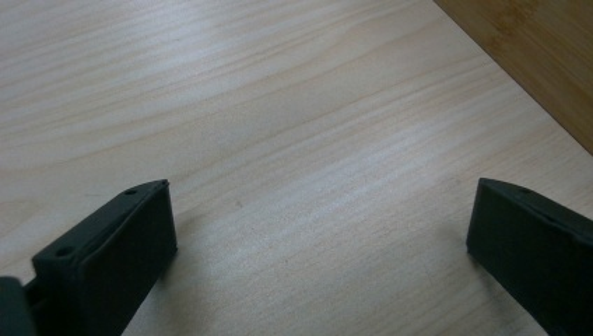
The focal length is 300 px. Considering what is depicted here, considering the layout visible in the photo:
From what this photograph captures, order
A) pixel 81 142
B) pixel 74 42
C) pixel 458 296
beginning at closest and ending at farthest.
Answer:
pixel 458 296 < pixel 81 142 < pixel 74 42

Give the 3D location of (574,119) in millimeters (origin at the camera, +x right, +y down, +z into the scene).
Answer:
(109, -19, 118)

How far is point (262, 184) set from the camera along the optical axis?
11.0 cm

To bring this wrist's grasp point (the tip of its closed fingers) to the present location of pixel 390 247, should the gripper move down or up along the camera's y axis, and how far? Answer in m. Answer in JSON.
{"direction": "down", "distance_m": 0.019}

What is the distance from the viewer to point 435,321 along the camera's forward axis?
92mm

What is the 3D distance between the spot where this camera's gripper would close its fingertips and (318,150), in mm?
15

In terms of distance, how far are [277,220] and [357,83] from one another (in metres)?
0.069

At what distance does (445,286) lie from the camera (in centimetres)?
9.6

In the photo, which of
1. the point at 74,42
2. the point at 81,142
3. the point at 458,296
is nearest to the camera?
the point at 458,296

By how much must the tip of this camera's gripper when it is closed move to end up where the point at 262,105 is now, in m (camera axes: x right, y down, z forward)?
(-0.024, -0.033, 0.012)

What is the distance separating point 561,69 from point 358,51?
7.9cm

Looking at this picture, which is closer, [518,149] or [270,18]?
[518,149]

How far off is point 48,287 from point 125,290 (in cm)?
1.5

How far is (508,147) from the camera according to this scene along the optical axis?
11.9cm

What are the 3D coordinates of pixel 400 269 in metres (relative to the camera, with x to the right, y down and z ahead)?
(0.034, 0.033, 0.098)

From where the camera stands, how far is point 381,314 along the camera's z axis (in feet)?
0.303

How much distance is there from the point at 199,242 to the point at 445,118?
0.107 m

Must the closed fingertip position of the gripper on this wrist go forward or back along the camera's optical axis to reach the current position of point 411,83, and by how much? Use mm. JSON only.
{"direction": "forward", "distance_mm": 19}

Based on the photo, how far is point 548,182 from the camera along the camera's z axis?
11.3cm

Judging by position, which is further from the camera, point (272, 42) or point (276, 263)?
point (272, 42)

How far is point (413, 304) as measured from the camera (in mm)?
94

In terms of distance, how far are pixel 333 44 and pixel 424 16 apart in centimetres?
5.1

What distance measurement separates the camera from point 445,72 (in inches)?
5.31

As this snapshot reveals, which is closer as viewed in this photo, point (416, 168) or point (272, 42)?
point (416, 168)

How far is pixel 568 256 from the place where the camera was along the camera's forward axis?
0.060m

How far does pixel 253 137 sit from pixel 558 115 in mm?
123

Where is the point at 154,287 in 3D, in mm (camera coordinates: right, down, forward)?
(-44, 37, 94)
